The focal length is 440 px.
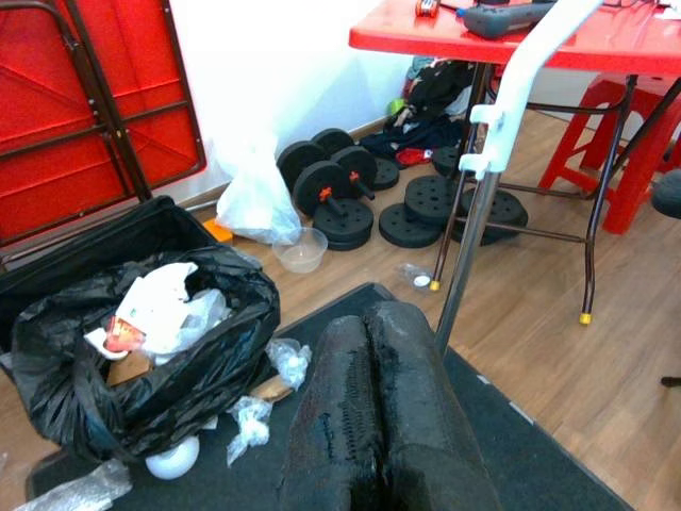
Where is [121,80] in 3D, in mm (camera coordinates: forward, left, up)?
(1117, 583, 456)

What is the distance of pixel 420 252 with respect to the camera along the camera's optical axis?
1.406m

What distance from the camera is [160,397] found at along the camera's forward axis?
84.5 cm

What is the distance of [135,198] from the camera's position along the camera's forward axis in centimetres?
129.4

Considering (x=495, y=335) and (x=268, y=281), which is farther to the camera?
(x=495, y=335)

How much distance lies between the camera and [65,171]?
3.707 ft

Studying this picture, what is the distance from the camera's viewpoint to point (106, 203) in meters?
1.241

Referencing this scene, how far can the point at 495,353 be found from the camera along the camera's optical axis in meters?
1.129

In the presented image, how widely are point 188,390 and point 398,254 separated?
2.501ft

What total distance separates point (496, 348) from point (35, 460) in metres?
1.101

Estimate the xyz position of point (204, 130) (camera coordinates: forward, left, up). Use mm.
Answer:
(1421, 465, 413)

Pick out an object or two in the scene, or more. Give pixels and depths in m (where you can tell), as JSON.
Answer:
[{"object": "clear cup", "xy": [299, 250]}, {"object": "black trash bag", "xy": [137, 350], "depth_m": 0.941}, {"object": "wood floor", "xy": [531, 362], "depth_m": 1.109}, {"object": "white ball", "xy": [172, 457], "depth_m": 0.865}, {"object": "white plastic bag", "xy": [255, 208], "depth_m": 1.387}]

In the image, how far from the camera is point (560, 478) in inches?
35.52

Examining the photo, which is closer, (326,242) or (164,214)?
(164,214)

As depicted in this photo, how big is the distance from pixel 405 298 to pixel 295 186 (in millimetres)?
512

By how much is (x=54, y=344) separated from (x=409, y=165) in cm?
138.0

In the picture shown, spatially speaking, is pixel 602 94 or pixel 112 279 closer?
pixel 112 279

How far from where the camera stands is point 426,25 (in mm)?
782
